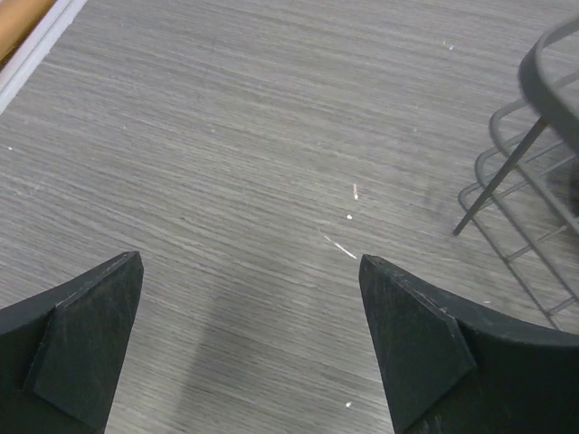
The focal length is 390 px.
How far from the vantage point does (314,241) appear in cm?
22.9

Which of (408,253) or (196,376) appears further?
(408,253)

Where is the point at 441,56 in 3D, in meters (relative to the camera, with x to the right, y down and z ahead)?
(0.110, -0.117, 0.294)

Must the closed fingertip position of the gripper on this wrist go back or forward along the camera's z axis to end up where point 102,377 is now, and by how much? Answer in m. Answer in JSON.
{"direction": "back", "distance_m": 0.041}

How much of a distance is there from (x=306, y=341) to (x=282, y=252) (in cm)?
5.0

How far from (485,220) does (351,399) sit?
0.13m

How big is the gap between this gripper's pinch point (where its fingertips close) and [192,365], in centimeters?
8.2

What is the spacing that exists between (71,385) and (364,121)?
0.23m

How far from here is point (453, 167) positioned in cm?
25.5

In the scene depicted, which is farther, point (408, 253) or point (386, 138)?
point (386, 138)

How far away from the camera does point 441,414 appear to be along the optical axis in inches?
3.53

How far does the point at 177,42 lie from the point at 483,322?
0.921 feet

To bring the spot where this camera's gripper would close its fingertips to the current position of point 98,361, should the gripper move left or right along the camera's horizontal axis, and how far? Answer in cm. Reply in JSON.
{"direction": "left", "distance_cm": 3.8}

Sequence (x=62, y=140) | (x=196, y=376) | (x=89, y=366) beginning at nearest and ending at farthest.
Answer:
(x=89, y=366), (x=196, y=376), (x=62, y=140)

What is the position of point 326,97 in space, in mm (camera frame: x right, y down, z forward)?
(25, -83, 272)

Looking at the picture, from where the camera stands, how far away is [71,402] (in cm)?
8.9

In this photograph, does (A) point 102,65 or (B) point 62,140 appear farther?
(A) point 102,65

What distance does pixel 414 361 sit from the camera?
0.10 m

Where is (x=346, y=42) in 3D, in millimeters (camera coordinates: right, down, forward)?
(41, -131, 295)

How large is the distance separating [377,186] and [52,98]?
22.9 centimetres

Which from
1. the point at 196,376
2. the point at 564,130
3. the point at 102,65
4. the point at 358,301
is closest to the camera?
the point at 564,130

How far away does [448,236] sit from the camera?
23.6 cm

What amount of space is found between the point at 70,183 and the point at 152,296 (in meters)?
0.09

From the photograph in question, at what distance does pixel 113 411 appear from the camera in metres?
0.18

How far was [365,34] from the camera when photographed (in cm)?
29.9

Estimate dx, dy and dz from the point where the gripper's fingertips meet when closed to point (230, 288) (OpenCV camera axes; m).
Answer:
(-0.017, 0.021, 0.065)

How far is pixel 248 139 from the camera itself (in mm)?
254
